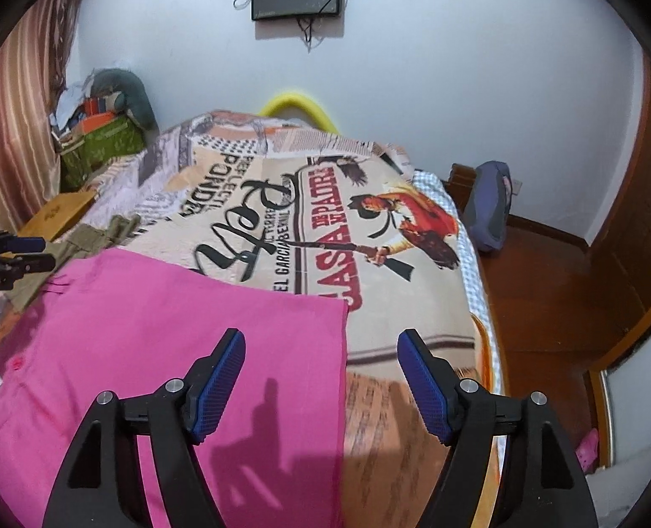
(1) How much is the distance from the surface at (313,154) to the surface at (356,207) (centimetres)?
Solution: Just about 17.5 centimetres.
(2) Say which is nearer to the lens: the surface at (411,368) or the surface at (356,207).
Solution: The nearer one is the surface at (411,368).
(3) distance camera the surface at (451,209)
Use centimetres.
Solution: That's 53.5 centimetres.
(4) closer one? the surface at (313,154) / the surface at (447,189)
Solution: the surface at (313,154)
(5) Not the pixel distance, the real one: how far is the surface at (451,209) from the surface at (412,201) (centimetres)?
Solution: Somewhere around 26.9 centimetres.
